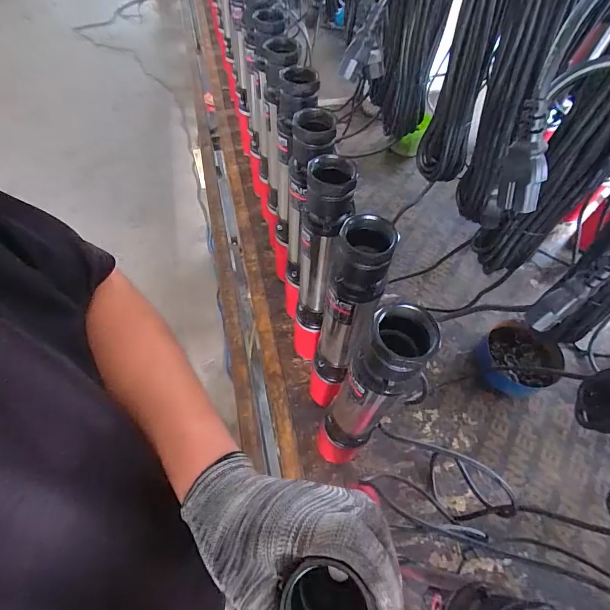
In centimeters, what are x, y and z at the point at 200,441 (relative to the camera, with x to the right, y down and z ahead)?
(-9.1, 11.9, 32.1)

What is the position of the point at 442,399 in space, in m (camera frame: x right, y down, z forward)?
(0.268, 0.184, 0.722)

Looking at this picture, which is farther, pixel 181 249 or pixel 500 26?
pixel 181 249

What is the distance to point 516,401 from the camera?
2.378ft

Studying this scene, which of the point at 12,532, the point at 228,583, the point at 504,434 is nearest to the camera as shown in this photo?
the point at 12,532

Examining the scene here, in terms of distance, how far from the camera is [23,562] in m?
0.185

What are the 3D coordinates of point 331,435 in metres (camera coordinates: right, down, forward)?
(0.039, 0.192, 0.544)

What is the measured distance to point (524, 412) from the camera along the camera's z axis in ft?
2.354

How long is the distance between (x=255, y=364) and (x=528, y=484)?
3.154ft

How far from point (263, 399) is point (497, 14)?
1185mm

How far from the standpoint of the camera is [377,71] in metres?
0.498

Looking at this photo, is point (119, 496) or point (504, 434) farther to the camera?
point (504, 434)

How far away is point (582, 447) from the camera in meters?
0.698

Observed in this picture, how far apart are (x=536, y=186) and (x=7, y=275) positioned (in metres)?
0.327

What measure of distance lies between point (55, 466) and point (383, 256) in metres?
0.290

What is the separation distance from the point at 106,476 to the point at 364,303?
0.900 feet

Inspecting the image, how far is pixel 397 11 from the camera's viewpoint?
1.747 ft

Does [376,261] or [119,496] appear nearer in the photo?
[119,496]

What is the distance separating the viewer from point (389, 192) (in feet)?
3.371

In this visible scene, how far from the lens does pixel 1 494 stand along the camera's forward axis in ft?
0.591

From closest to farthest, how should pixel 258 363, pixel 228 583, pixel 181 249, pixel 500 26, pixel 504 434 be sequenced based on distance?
pixel 228 583 → pixel 500 26 → pixel 504 434 → pixel 258 363 → pixel 181 249

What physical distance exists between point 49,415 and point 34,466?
2.8 centimetres

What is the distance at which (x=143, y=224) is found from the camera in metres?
2.085
